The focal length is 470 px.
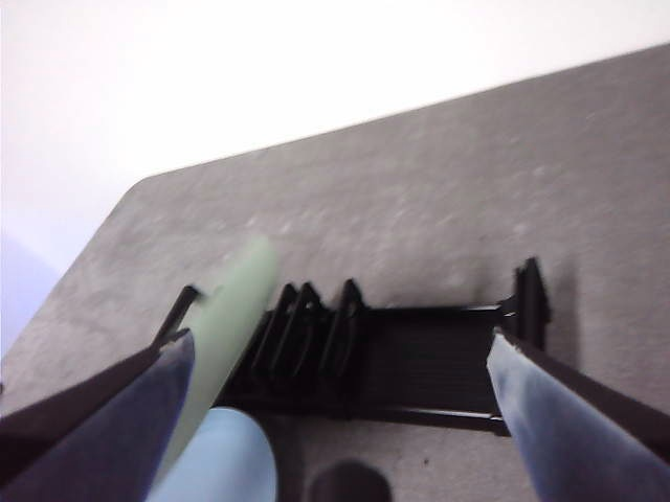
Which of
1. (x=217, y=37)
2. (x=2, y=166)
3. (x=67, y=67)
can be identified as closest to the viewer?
(x=217, y=37)

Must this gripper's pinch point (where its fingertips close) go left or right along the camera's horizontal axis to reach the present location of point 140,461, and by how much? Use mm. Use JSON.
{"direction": "left", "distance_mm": 43}

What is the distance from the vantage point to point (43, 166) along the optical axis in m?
1.107

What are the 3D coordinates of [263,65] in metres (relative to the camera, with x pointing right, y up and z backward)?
(-0.131, 0.303, -0.776)

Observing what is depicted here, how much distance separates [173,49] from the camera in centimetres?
79.6

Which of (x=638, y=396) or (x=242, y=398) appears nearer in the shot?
(x=638, y=396)

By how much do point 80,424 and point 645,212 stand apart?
1.661 feet

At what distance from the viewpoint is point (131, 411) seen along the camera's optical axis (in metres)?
0.096

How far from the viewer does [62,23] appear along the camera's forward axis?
0.810m

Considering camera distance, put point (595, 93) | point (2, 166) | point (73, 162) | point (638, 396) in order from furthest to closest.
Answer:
point (2, 166), point (73, 162), point (595, 93), point (638, 396)

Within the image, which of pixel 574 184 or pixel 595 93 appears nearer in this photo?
pixel 574 184

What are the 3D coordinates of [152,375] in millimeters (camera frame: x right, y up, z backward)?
(-42, -28, -104)

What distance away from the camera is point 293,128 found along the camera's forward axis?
85.5 centimetres

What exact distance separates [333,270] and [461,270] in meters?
0.165

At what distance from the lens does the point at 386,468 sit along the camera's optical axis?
405 millimetres

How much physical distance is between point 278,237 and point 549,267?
0.375 m

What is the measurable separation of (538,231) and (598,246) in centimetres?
6.0

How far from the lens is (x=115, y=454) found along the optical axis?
0.301 feet

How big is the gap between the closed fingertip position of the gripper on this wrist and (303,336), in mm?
355

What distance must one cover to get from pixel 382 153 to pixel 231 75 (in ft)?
0.998

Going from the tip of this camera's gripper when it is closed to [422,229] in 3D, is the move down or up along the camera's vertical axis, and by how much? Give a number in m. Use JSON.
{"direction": "up", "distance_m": 0.050}

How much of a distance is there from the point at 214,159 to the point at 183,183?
78mm

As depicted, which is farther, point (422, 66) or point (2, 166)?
point (2, 166)

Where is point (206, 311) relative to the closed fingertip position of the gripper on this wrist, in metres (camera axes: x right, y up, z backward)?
(-0.096, -0.018, -0.199)

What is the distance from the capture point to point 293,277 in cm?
62.0

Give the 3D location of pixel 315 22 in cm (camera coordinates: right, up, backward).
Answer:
(-4.1, 33.6, -69.9)

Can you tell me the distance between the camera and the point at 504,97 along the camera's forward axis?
673 millimetres
